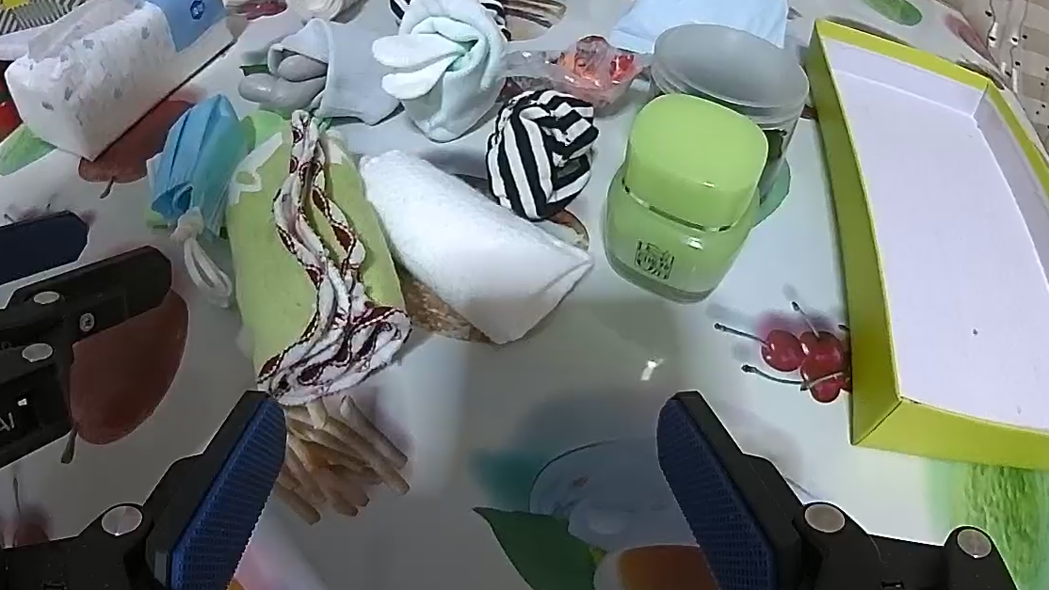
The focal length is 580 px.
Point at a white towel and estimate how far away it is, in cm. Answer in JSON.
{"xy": [488, 261], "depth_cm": 20.3}
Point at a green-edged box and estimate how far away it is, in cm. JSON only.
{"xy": [927, 261], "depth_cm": 21.0}
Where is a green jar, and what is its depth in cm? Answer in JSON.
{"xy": [682, 201], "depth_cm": 17.5}
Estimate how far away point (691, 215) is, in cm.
17.7
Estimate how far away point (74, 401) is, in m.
0.19
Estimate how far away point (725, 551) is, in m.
0.08
